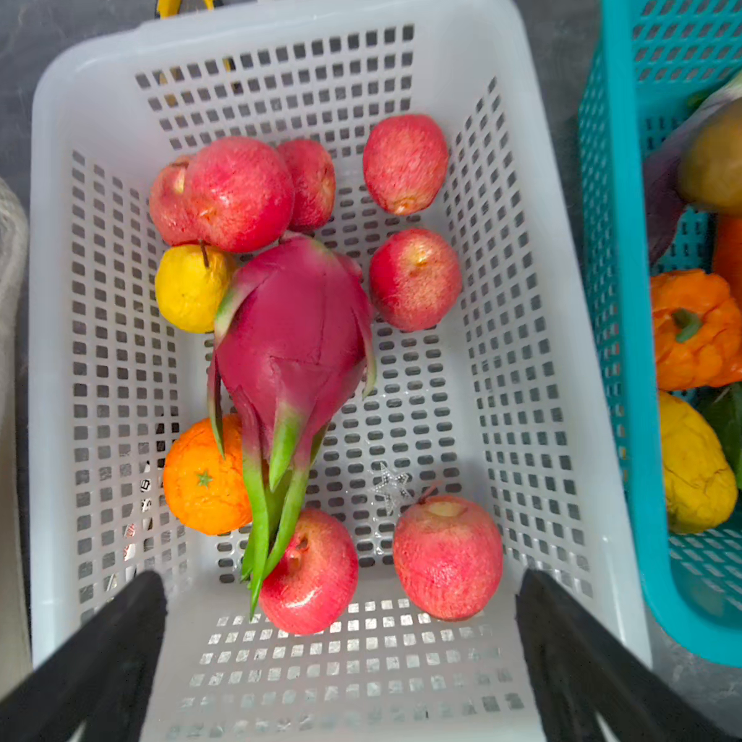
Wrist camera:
Give a pixel on the teal basket, and its distance along the optical axis in centimetres. (621,359), 19.1 cm
Would you say the orange located at (203,478) is left or right of the gripper? Tell me briefly. With the gripper as reference, the orange located at (203,478) sits to the left.
